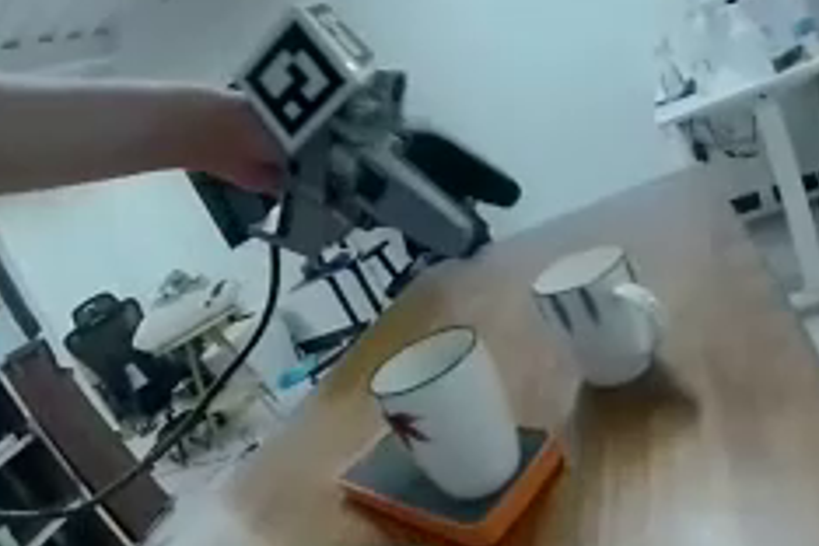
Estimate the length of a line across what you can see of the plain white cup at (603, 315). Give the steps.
True size: about 6.3 cm
Edges: (567, 338), (645, 290)
Apparent size = sqrt((645 - 567)^2 + (338 - 290)^2) = 92 px
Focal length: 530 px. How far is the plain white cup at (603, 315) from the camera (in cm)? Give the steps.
Depth = focal length * true size / apparent size = 530 * 6.3 / 92 = 36.3 cm
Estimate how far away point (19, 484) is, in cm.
188.1
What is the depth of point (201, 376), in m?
3.387
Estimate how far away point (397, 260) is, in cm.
313.6
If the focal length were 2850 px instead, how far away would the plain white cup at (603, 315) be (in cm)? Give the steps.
Depth = focal length * true size / apparent size = 2850 * 6.3 / 92 = 195.2 cm
